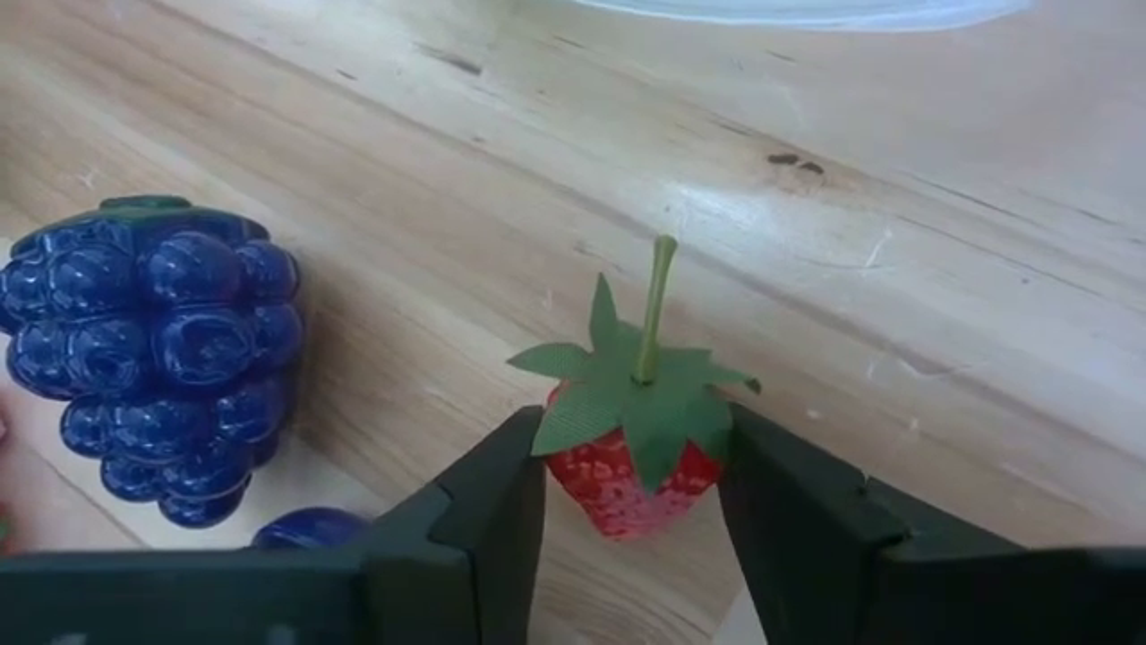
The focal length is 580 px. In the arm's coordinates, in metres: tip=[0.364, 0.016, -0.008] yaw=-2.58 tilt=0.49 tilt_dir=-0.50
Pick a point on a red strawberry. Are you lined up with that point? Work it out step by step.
Red strawberry: pixel (631, 455)
Spot straight below the gripper: (631, 424)
Offset right in the picture ~ 0.003 m
Offset up in the picture ~ -0.003 m
Picture right, in the arm's axes = (cos(yaw), sin(yaw)) = (cos(-2.58), sin(-2.58)) = (-0.846, -0.533)
Picture up, in the arm's axes = (-sin(yaw), cos(yaw)) = (0.533, -0.846)
Move = offset right * picture right + offset up * picture up = 0.003 * (-0.846, -0.533) + (-0.003) * (0.533, -0.846) = (-0.004, 0.001) m
New position = tip + move = (0.364, 0.016) + (-0.004, 0.001) = (0.360, 0.017) m
Distance to move = sqrt((-0.004)**2 + 0.001**2) = 0.004 m
Lined up (within 0.02 m)? 0.004 < 0.02, so yes
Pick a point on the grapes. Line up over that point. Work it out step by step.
Grapes: pixel (154, 359)
Spot straight below the gripper: (631, 424)
Offset right in the picture ~ -0.077 m
Offset up in the picture ~ 0.012 m
Picture right, in the arm's axes = (cos(yaw), sin(yaw)) = (cos(-2.58), sin(-2.58)) = (-0.846, -0.533)
Picture up, in the arm's axes = (-sin(yaw), cos(yaw)) = (0.533, -0.846)
Move = offset right * picture right + offset up * picture up = -0.077 * (-0.846, -0.533) + 0.012 * (0.533, -0.846) = (0.072, 0.031) m
New position = tip + move = (0.364, 0.016) + (0.072, 0.031) = (0.436, 0.047) m
Distance to move = sqrt(0.072**2 + 0.031**2) = 0.078 m
Lined up before the move (within 0.02 m)? 0.078 >= 0.02, so no
